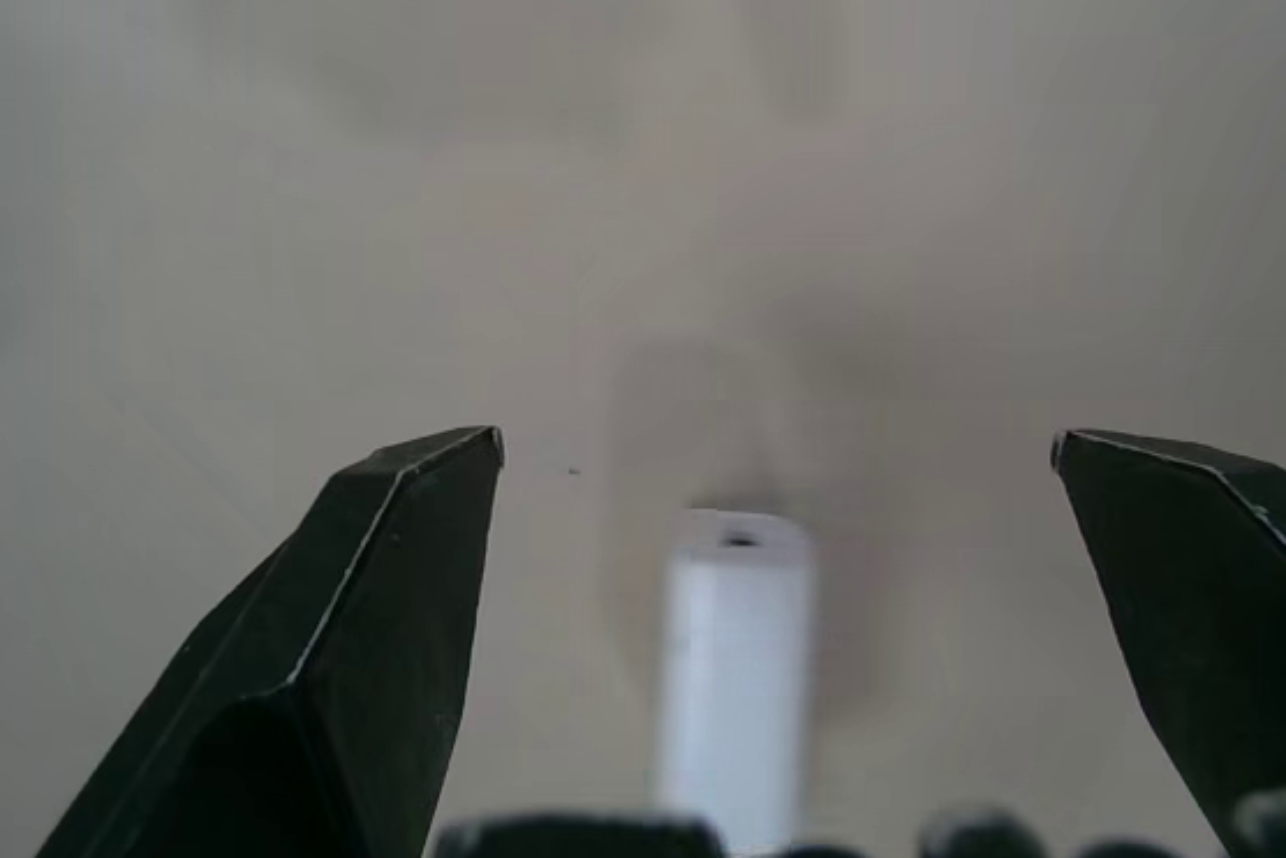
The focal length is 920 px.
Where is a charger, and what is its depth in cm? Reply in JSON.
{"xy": [734, 688], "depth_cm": 14.6}
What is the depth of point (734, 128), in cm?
17.7
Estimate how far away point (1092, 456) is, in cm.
9.6
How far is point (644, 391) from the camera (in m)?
0.176
